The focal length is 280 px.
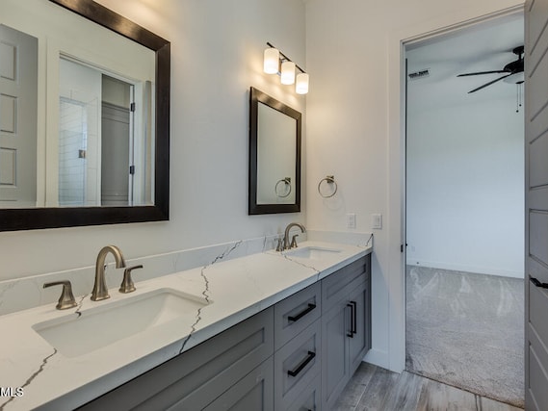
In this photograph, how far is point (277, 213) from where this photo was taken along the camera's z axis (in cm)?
212

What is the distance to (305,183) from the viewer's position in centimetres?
250

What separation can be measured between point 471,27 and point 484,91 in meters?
3.17

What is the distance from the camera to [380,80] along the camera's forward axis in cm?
216

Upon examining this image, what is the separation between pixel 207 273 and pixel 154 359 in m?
0.73

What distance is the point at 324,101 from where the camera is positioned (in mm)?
2417

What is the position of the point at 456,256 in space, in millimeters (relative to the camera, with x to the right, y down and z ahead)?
(3041, 852, 4909)

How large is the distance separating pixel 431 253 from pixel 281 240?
4.12 m

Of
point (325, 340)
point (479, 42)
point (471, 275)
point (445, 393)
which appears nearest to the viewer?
point (325, 340)

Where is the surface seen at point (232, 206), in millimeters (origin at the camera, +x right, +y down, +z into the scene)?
(-258, 6, 1742)

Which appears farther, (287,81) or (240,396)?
(287,81)

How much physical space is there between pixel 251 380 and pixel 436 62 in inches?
153

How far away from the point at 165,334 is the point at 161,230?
26.8 inches

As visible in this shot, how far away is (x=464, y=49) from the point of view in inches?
124

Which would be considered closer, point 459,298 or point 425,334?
point 425,334

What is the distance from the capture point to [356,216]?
2.26 m

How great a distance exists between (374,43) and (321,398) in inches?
93.6

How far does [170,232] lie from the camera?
4.50 feet

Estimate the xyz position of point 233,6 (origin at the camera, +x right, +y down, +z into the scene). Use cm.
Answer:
(-25, -123, 174)

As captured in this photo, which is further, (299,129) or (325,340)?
(299,129)

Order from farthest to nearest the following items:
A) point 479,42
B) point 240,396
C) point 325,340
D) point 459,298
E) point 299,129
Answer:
point 459,298
point 479,42
point 299,129
point 325,340
point 240,396

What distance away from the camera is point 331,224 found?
94.1 inches

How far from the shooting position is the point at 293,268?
4.93 feet
